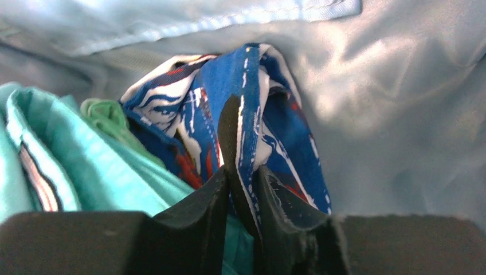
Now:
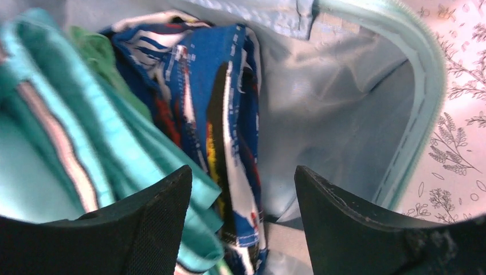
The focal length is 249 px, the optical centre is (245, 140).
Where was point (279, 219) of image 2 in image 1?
out of view
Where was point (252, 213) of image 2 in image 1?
out of view
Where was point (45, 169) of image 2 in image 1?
out of view
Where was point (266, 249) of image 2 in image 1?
out of view
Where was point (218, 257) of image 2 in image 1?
out of view
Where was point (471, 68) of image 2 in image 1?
out of view
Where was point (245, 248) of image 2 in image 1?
out of view
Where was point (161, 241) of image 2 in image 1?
on the gripper
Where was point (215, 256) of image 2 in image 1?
out of view
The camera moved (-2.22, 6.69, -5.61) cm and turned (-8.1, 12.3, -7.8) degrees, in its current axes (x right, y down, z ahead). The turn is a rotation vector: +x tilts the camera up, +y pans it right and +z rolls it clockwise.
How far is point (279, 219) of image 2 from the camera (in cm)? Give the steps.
In image 1: out of view, so can't triangulate
Depth ~ 21.7 cm
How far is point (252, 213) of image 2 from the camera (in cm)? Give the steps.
In image 1: out of view, so can't triangulate
Depth ~ 19.0 cm
